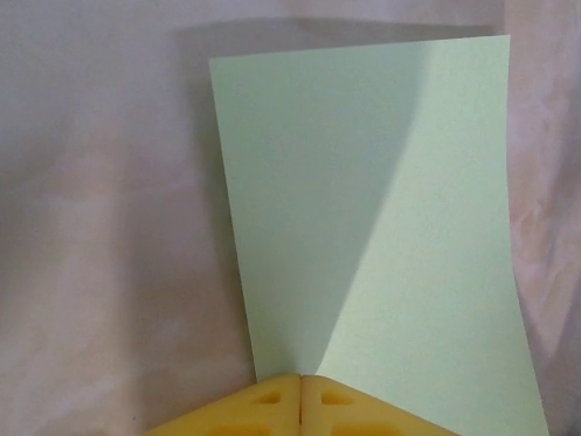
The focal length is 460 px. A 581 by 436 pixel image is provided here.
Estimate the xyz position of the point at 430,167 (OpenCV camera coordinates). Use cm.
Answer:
(3.6, -1.3, 11.7)

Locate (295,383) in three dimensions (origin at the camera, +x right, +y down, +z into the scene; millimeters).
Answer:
(1, 31, 85)

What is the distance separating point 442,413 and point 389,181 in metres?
0.069

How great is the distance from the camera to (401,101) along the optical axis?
0.357 ft

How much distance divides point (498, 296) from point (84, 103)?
12.7cm

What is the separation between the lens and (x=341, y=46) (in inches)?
3.82

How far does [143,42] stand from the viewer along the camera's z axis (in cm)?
7.2

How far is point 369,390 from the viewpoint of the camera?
109 millimetres

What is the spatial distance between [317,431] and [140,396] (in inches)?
1.17

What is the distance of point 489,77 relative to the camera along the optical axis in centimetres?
12.8

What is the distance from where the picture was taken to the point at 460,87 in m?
0.121

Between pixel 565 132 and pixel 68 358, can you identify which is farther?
pixel 565 132

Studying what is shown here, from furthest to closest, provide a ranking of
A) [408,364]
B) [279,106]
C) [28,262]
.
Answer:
[408,364] > [279,106] > [28,262]

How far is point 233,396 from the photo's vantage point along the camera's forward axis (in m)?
0.080

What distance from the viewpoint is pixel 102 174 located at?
70mm

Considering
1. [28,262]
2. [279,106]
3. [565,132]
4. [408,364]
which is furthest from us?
[565,132]

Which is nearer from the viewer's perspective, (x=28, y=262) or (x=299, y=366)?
(x=28, y=262)

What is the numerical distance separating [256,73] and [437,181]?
0.059m

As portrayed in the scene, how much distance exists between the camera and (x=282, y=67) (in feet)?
0.289

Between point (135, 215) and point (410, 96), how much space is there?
0.071 m

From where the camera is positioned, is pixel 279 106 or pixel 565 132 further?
pixel 565 132

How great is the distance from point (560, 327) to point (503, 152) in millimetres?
82

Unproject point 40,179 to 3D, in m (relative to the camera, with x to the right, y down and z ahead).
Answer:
(-0.035, -0.005, 0.065)
